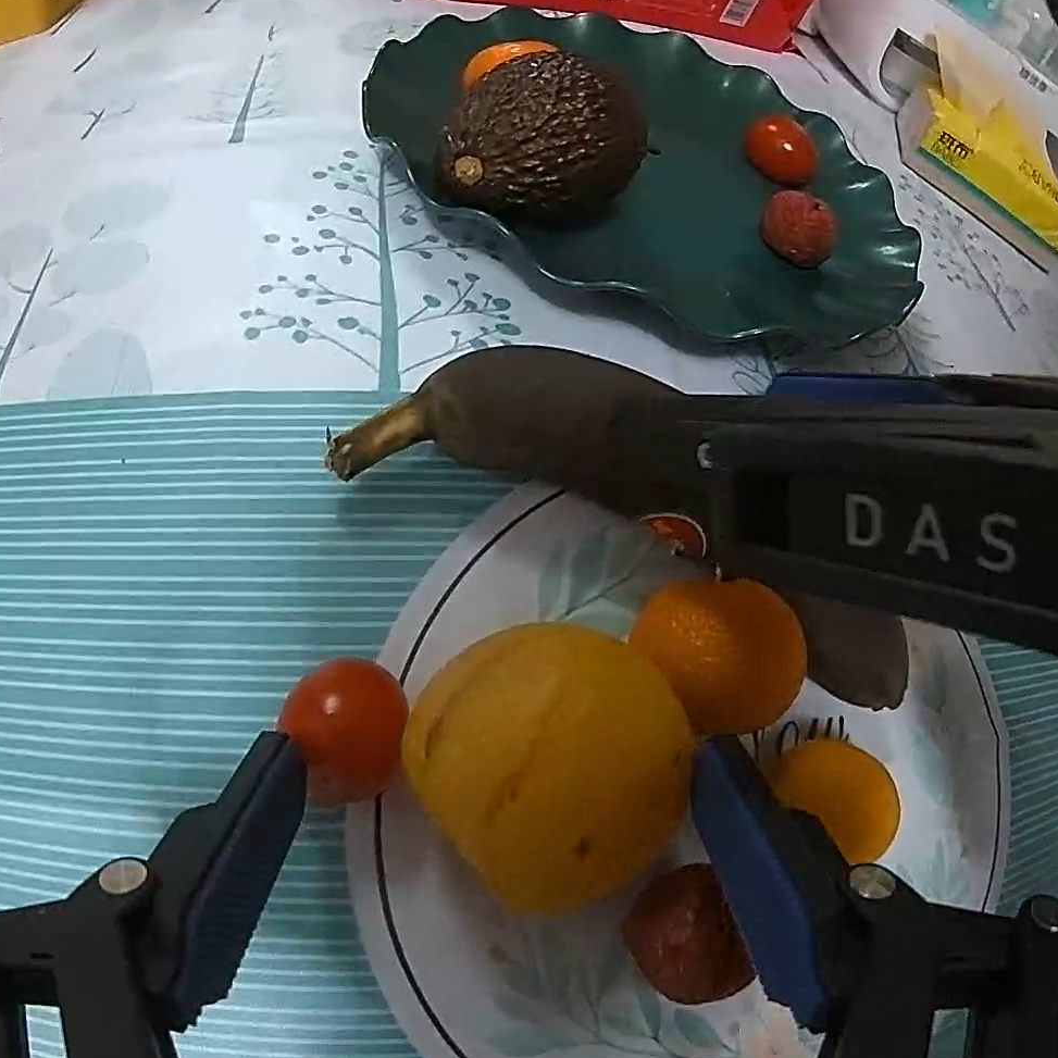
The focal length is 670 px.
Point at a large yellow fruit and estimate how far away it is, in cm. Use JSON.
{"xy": [545, 747], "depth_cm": 10.1}
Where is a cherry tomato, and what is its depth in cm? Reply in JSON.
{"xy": [345, 712], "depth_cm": 12.3}
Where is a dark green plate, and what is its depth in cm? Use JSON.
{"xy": [677, 241], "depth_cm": 21.8}
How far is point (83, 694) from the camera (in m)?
0.136
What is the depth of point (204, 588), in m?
0.151
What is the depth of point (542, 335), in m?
0.195
